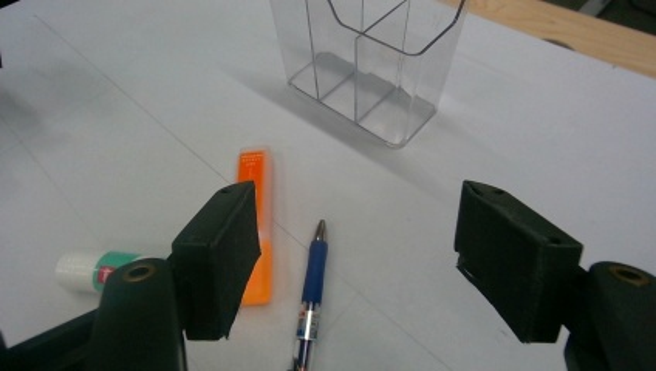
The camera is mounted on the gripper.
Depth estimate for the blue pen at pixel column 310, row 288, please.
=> Its depth is about 19.8 cm.
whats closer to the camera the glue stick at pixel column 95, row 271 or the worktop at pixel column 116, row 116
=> It looks like the glue stick is nearer.
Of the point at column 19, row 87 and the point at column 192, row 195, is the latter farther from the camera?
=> No
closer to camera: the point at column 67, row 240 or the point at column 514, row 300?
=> That would be the point at column 514, row 300.
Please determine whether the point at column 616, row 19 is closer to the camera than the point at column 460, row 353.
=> No
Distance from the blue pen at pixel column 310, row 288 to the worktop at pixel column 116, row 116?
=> It's about 24.2 cm.
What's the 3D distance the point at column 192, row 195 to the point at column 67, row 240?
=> Roughly 9.2 cm.
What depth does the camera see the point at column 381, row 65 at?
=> Roughly 21.1 cm from the viewpoint.
